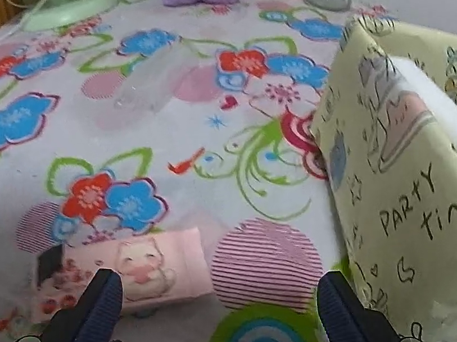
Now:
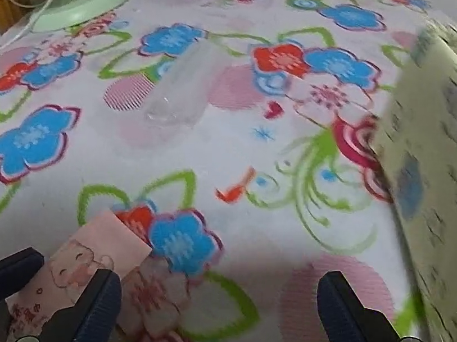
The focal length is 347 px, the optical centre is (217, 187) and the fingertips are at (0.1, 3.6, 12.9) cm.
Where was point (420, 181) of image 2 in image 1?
[344, 151]
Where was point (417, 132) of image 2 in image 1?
[342, 109]
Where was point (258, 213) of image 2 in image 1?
[203, 182]
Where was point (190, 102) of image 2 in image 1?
[156, 92]
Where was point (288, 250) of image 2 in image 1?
[225, 213]
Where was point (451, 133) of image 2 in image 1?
[363, 101]
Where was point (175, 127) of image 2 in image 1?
[140, 113]
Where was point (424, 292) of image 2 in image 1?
[349, 252]
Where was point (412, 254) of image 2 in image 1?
[341, 220]
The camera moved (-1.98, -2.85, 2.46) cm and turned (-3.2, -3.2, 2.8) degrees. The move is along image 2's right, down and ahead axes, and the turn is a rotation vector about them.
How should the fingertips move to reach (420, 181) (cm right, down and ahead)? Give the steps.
In image 1: (344, 151)
Lens distortion: significant, but it mostly cancels in the depth
With the camera's turn undone = (344, 151) rotated by (3.2, 3.2, -2.8) degrees = (365, 123)
Shift in y = 123 − 181 = -58 px
Pixels from centre = 123 − 187 = -64 px
Depth = (focal length × move down − pixels from centre × move ahead) / shift = (347 × (-2.85) − (-64) × 2.46) / (-58) = (-988.95 − (-157.44)) / (-58) = -831.51 / (-58) = 14.3 cm
Right of the camera ≈ 9.5 cm
Down from the camera ≈ -0.3 cm
Offset = (right, down, depth) − fingertips = (9.5, -0.3, 14.3) − (0.1, 3.6, 12.9) = (9.4, -3.9, 1.4) cm
Between the fingers? no
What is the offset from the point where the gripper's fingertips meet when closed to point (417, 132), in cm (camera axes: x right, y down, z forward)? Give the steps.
In image 1: (342, 109)
Lens distortion: too large to triangulate
Estimated depth ≈ 14.0 cm
Right of the camera ≈ 9.2 cm
Down from the camera ≈ -2.5 cm
Offset = (right, down, depth) − fingertips = (9.2, -2.5, 14.0) − (0.1, 3.6, 12.9) = (9.1, -6.1, 1.1) cm
Between the fingers? no
